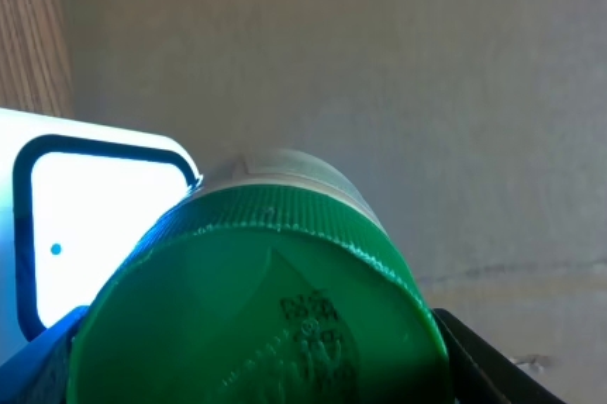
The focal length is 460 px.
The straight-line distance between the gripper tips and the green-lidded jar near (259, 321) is 0.026 m.
